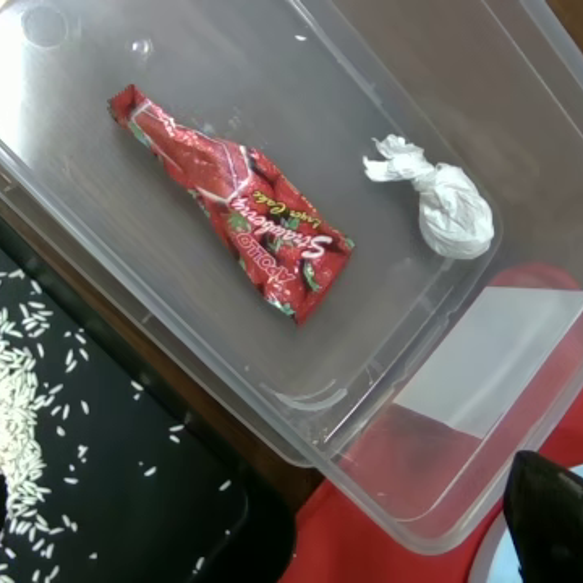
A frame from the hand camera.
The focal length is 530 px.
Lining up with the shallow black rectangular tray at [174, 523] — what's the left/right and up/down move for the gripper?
38 millimetres to the left / 137 millimetres down
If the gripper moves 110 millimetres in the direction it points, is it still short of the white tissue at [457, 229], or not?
Yep
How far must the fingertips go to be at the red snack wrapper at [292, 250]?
175 millimetres
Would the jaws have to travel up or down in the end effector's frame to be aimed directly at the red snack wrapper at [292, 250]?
Down
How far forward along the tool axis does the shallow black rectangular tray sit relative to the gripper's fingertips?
105 millimetres
